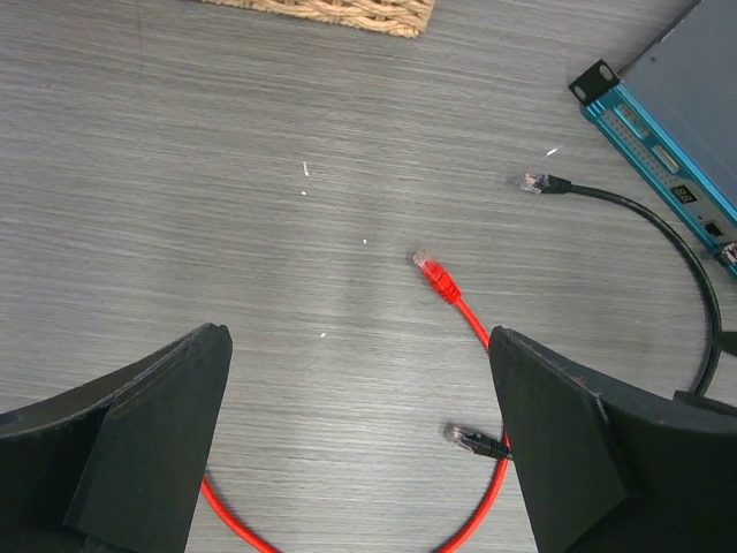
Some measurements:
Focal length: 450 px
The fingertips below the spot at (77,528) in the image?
no
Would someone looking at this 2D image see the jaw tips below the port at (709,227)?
yes
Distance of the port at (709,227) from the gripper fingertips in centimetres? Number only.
32.6
